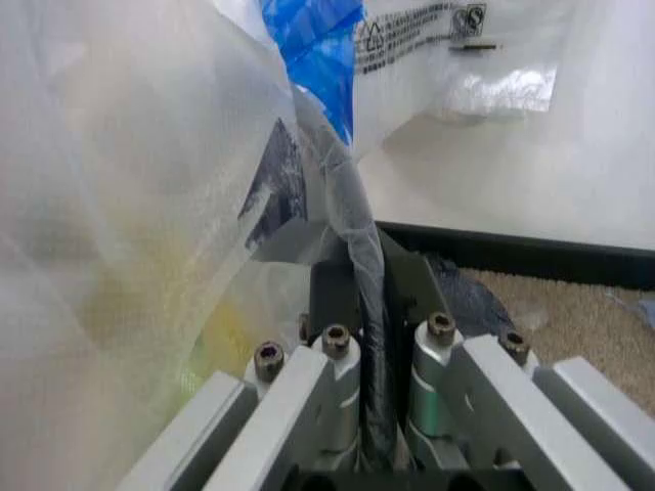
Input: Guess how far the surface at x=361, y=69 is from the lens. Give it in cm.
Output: 27.0
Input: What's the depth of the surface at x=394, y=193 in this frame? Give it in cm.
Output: 47.1
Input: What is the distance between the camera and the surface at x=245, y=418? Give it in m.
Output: 0.072
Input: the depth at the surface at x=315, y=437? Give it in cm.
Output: 7.2
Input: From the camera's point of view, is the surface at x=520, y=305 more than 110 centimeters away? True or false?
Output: false
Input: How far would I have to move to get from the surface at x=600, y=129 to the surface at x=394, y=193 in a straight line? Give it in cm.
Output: 23.5
